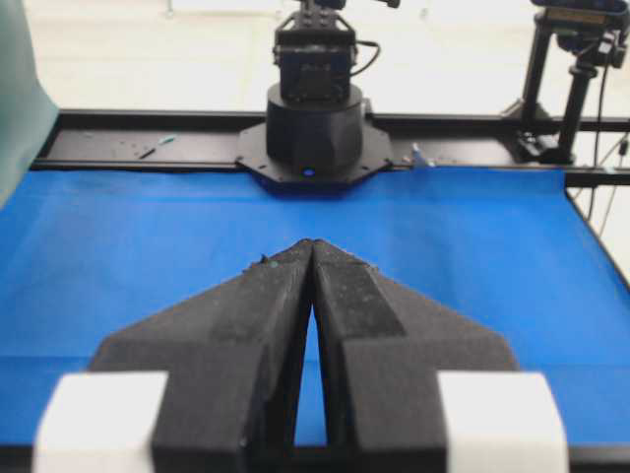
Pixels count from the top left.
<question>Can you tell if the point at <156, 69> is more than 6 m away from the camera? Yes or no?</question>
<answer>no</answer>
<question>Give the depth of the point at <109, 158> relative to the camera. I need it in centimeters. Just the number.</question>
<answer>84.3</answer>
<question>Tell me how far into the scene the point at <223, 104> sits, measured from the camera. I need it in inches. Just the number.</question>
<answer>97.4</answer>
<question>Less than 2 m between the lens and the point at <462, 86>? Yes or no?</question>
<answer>no</answer>
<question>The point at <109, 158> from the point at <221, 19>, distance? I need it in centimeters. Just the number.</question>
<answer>294.4</answer>
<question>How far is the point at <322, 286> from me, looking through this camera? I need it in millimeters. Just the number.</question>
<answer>126</answer>
